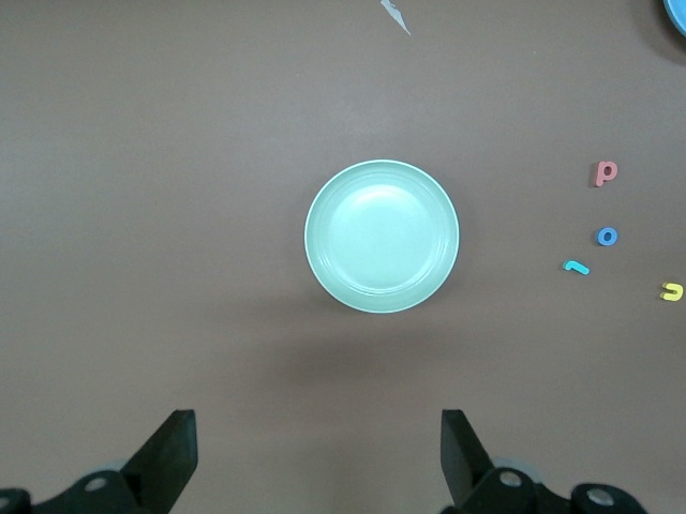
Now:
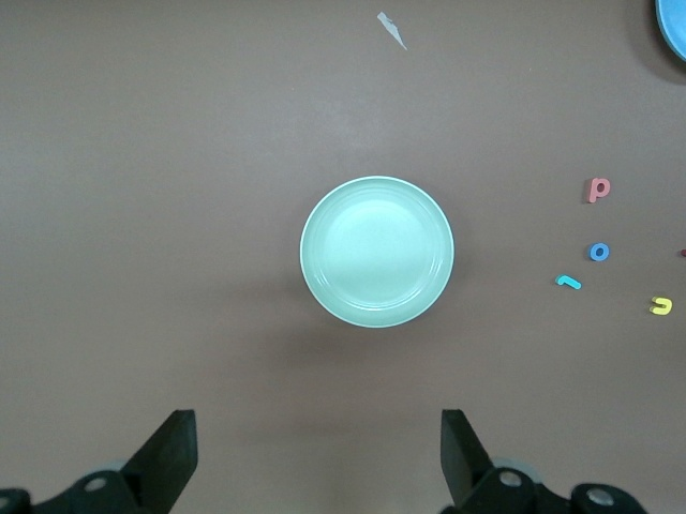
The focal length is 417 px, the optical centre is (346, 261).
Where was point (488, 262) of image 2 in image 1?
[493, 247]
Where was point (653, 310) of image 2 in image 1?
[664, 296]
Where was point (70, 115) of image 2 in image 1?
[79, 102]
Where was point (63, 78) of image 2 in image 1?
[73, 67]
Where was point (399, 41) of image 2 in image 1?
[403, 26]
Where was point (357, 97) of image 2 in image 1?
[361, 83]
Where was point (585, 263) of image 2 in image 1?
[593, 248]
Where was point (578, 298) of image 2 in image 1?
[586, 284]
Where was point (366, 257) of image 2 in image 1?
[370, 242]
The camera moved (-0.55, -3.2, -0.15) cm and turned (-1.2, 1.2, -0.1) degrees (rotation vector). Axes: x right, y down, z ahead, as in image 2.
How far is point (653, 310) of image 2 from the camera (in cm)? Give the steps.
Same point in image 1: (664, 296)
Lens distortion: small
Corrected for the turn = (664, 296) rotated by (1.2, -1.2, 0.1) degrees = (650, 287)
Parallax in y = 287 - 310 = -23 px
Pixels from centre = 287 - 261 = 26 px
Depth = (focal length * move down - pixels from centre * move ahead) / parallax = (417 * (-3.2) - 26 * (-0.15)) / (-23) = (-1334.4 - (-3.9)) / (-23) = -1330.5 / (-23) = 57.8 cm
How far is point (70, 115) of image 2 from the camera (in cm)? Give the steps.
Same point in image 1: (79, 102)
Lens distortion: small
Corrected for the turn = (79, 102) rotated by (1.2, -1.2, 0.1) degrees = (64, 89)
Parallax in y = 89 - 115 = -26 px
Pixels from centre = 89 - 261 = -172 px
Depth = (focal length * move down - pixels from centre * move ahead) / parallax = (417 * (-3.2) - (-172) * (-0.15)) / (-26) = (-1334.4 - 25.8) / (-26) = -1360.2 / (-26) = 52.3 cm
